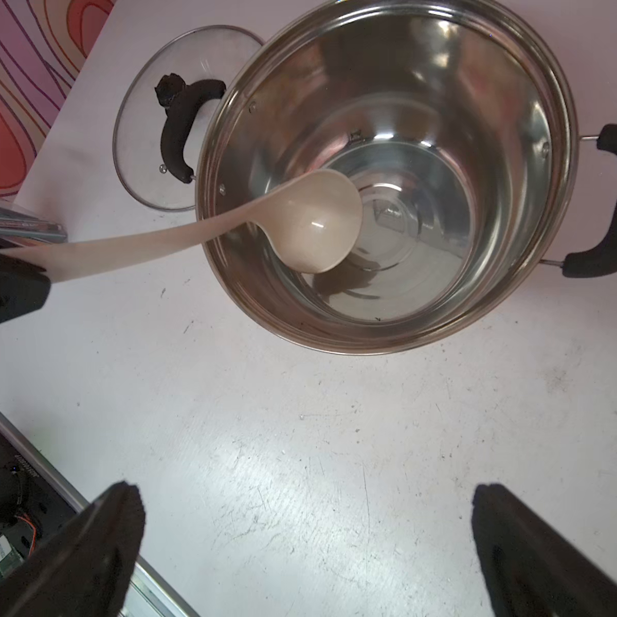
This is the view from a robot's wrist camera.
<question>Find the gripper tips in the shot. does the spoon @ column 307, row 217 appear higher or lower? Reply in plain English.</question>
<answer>The spoon @ column 307, row 217 is higher in the shot.</answer>
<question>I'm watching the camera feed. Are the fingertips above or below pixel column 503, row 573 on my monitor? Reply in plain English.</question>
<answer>In the photo, the fingertips are above pixel column 503, row 573.</answer>
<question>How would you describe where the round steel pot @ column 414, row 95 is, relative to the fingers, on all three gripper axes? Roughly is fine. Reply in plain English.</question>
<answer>To get to the round steel pot @ column 414, row 95: 9 centimetres right, 11 centimetres up and 30 centimetres forward.</answer>
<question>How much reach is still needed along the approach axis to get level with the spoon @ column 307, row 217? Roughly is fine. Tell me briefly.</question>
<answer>24 centimetres more.</answer>
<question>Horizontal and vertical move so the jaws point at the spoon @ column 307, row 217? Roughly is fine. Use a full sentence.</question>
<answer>Move 1 centimetre left and 2 centimetres up to align with the spoon @ column 307, row 217.</answer>
